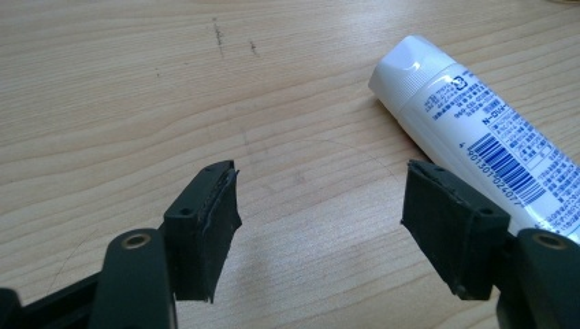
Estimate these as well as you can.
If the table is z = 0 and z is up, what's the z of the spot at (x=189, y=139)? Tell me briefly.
Relative to the table, the height of the spot at (x=189, y=139) is 0.0cm.
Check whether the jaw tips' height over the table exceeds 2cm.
yes
